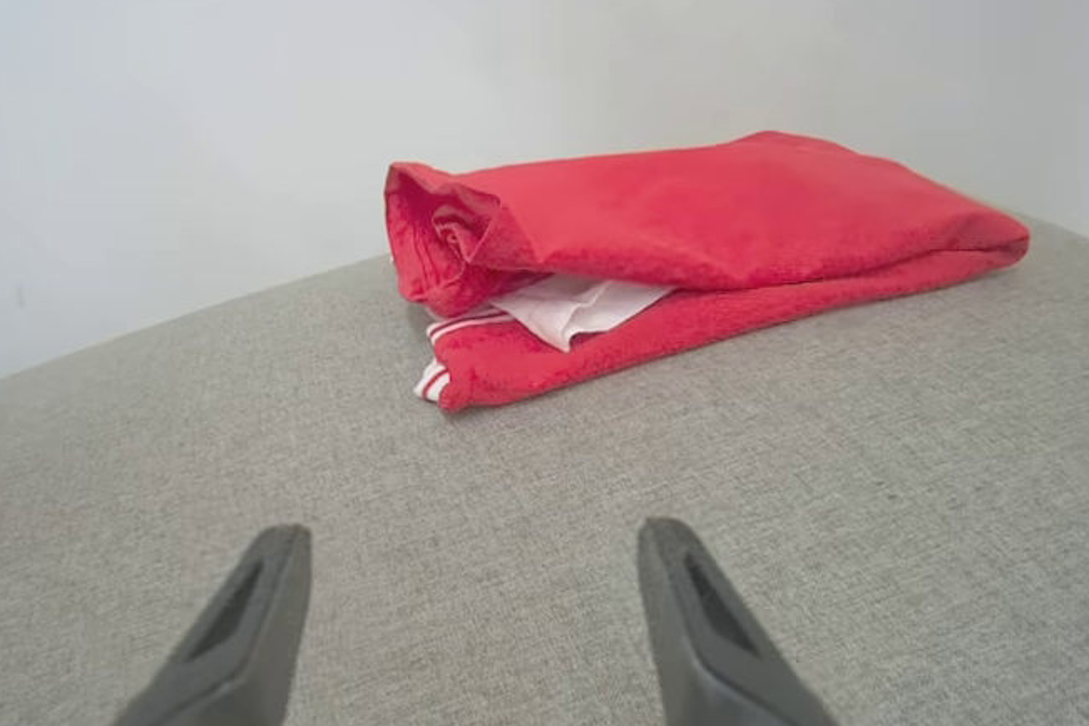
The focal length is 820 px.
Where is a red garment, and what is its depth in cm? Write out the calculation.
Location: (788, 224)
Endpoints: (401, 291), (987, 207)
Apparent span = √((987 - 401)² + (291 - 207)²) = 592 px
True span ≈ 21.3 cm
Depth = focal length × true span / apparent span = 820 × 21.3 / 592 = 29.5 cm
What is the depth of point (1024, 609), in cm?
17.8
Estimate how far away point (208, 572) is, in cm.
23.5
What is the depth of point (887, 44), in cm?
59.9
